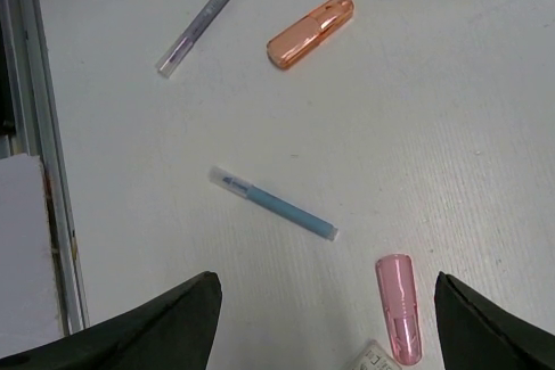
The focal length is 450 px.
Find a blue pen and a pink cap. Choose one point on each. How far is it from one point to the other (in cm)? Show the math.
Blue pen: at (220, 177), depth: about 37.8 cm
Pink cap: at (394, 272), depth: about 34.6 cm
Difference across the image: about 16.4 cm
Depth difference = 37.8 - 34.6 = 3.2 cm
Total distance = sqrt(difference across the image^2 + depth difference^2) = sqrt(16.4^2 + 3.2^2) = 16.7 cm
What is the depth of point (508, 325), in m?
0.099
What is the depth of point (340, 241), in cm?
36.6
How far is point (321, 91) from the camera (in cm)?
38.5
